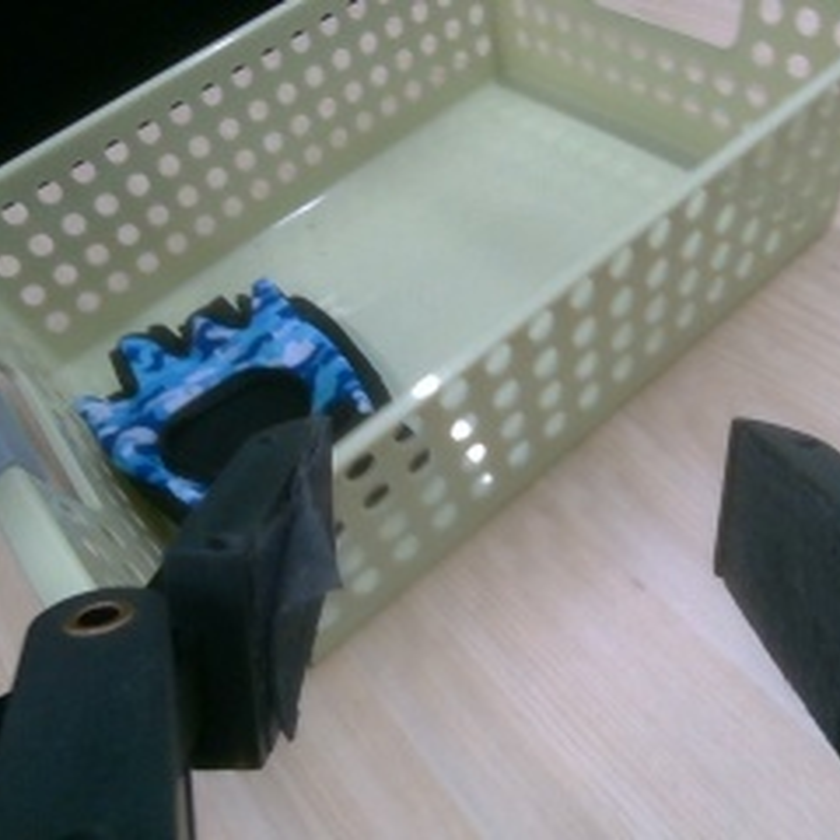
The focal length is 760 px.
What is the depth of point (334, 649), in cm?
23.0
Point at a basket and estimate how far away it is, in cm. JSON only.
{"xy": [523, 176], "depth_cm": 34.2}
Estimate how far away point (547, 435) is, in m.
0.237
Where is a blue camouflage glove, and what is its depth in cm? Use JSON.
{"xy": [260, 365], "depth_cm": 27.3}
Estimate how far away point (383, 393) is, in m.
0.264
